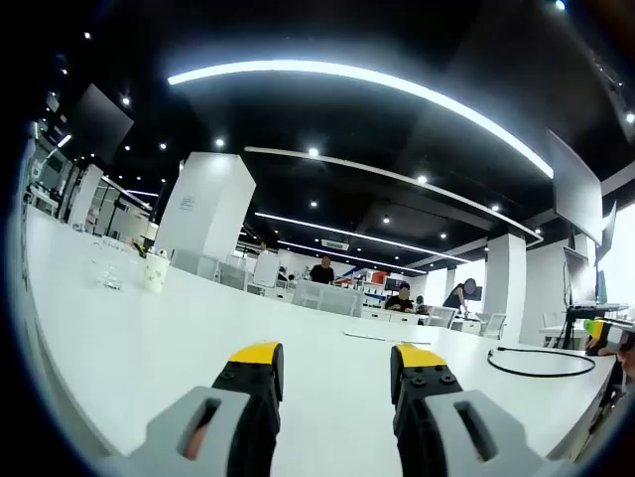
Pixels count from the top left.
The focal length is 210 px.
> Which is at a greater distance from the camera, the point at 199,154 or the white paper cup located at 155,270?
point at 199,154
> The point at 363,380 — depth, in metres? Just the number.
0.25
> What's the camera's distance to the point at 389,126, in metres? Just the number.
2.32
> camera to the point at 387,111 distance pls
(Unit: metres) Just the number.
2.09
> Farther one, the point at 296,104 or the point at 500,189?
point at 500,189
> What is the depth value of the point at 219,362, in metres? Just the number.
0.19
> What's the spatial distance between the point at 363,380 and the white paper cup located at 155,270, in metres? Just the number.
0.49
